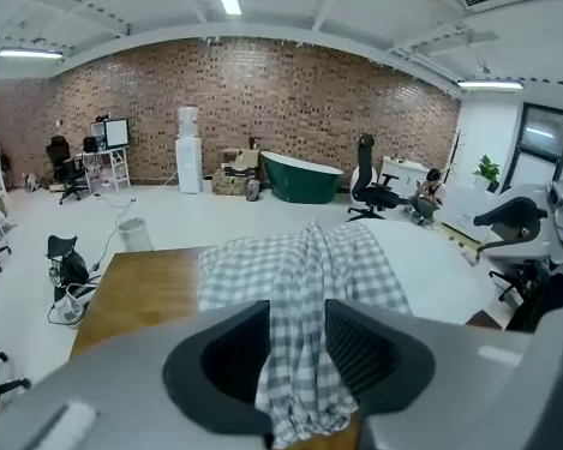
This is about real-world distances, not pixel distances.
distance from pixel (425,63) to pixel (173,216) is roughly 4.66 m
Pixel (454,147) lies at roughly 2.79 m from the camera.
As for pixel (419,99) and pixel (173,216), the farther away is pixel (419,99).
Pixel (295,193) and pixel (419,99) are 3.09 m apart.
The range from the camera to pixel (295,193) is 2.55 m.
